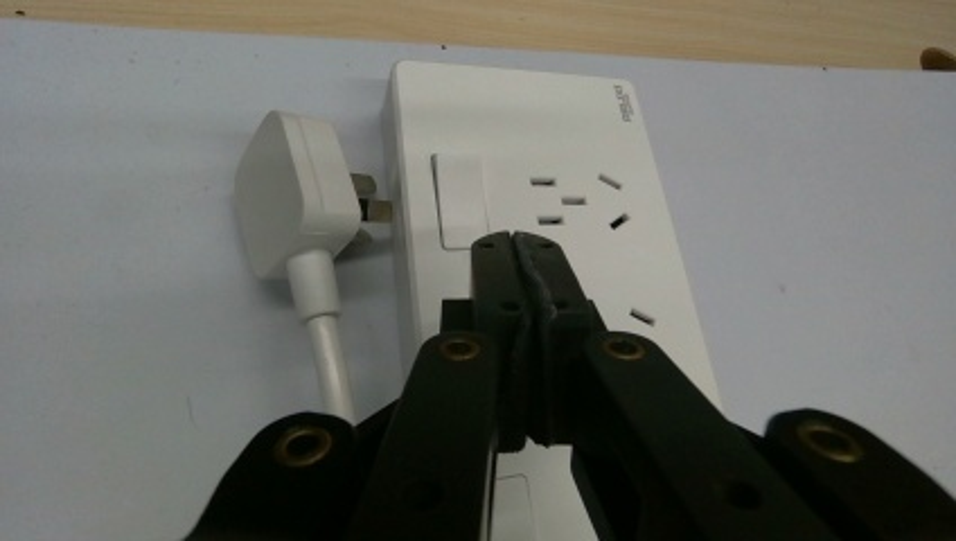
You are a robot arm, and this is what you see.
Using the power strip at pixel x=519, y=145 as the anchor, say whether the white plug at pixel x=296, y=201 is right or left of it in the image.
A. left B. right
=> A
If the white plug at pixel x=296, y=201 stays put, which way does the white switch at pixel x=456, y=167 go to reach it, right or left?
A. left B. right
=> A
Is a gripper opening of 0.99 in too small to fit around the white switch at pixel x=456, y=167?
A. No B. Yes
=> A
